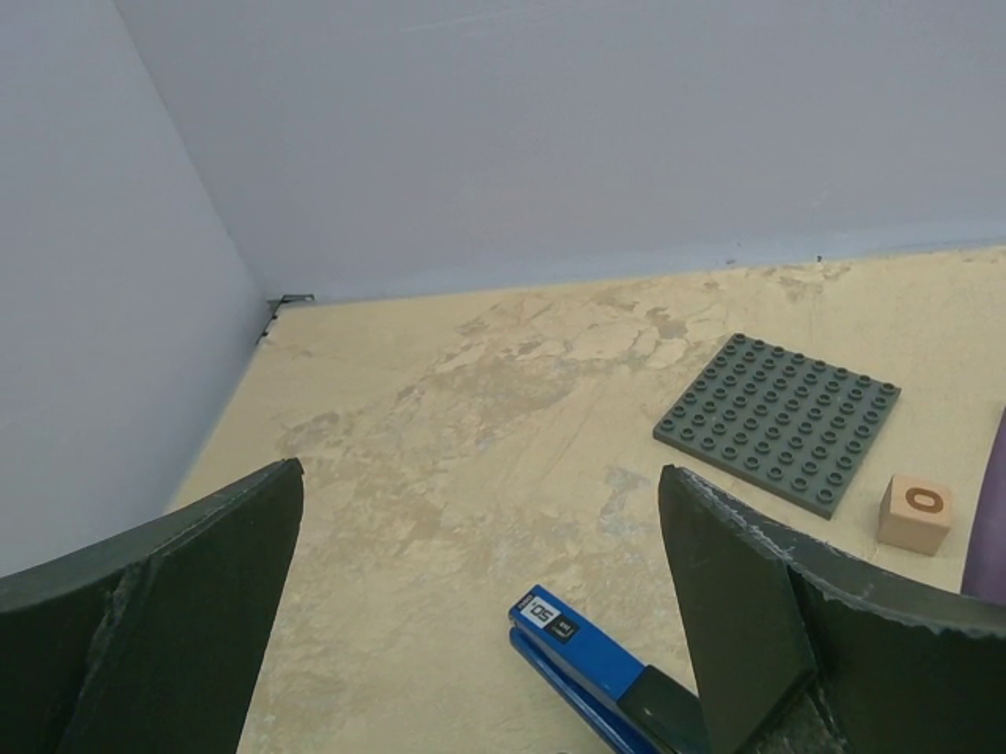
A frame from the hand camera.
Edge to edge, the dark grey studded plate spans 12.5 centimetres.
